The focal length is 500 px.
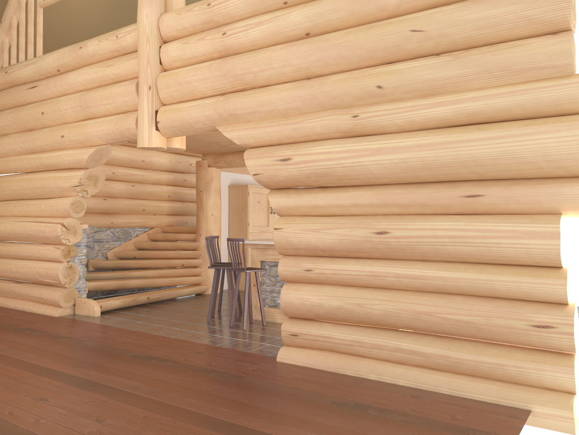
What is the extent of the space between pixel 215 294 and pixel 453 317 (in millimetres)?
4494

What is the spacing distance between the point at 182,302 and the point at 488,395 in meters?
6.60

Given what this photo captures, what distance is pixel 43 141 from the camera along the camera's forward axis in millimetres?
8544

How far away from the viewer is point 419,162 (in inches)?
188

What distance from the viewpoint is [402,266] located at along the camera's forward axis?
4936 millimetres

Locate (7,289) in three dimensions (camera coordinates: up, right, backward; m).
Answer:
(-1.31, -5.17, -9.19)

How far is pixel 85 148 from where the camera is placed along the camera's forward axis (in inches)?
315

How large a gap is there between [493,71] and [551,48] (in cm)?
47

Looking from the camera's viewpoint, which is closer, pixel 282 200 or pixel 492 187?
pixel 492 187

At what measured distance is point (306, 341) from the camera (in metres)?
5.52

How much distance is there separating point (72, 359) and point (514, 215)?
16.1 ft

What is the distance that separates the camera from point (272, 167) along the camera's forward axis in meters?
5.73

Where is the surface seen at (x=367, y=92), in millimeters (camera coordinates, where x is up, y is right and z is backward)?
(1281, 799, -5150)

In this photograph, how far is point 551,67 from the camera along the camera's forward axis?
13.9 ft

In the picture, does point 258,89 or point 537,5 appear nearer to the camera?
point 537,5

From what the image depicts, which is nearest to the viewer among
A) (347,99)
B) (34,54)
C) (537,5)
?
(537,5)

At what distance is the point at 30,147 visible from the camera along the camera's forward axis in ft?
28.9

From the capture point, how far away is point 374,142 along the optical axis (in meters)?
5.09

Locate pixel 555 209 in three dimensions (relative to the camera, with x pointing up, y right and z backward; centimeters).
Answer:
(7, 227, -428)

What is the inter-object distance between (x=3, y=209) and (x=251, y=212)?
16.3ft

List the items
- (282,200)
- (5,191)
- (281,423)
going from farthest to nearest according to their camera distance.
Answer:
(5,191) → (282,200) → (281,423)

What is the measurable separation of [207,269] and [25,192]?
12.7 feet

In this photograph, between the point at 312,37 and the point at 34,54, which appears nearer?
the point at 312,37
